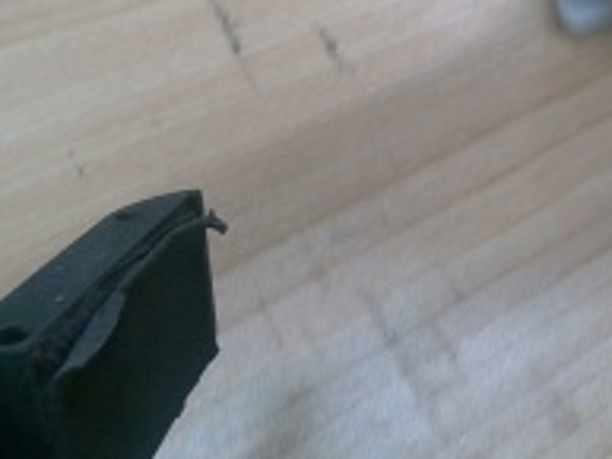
point (61, 343) depth value = 2.7 inches
point (553, 245) depth value = 5.5 inches
point (562, 232) depth value = 5.5 inches
point (521, 451) depth value = 4.8 inches
